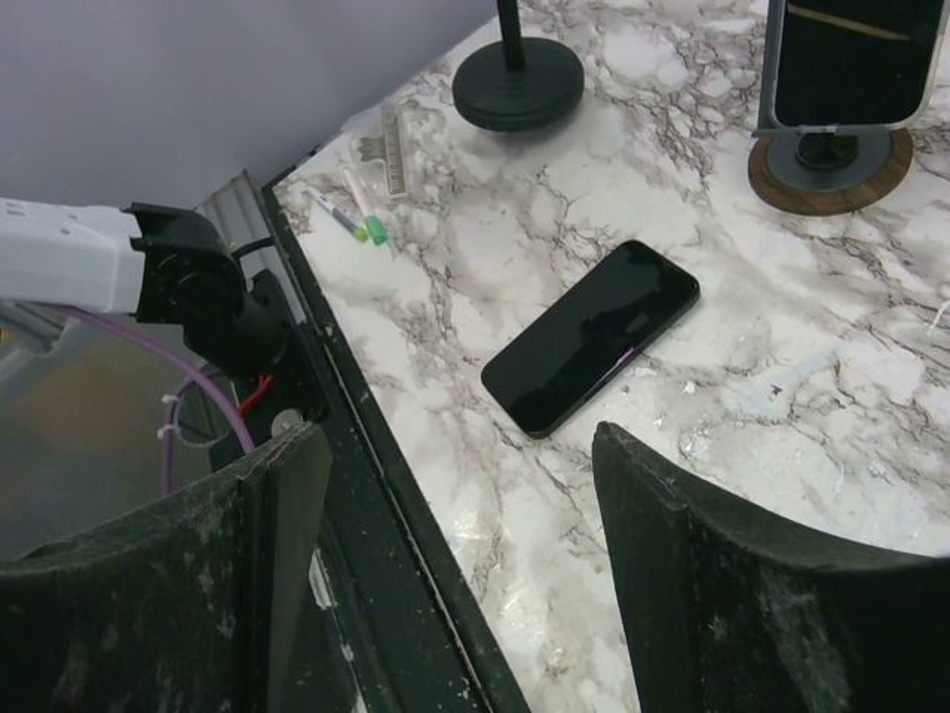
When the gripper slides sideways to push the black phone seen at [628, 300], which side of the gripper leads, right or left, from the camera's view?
right
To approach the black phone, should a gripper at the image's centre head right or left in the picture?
right
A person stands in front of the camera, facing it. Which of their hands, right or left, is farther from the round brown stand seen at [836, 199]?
right
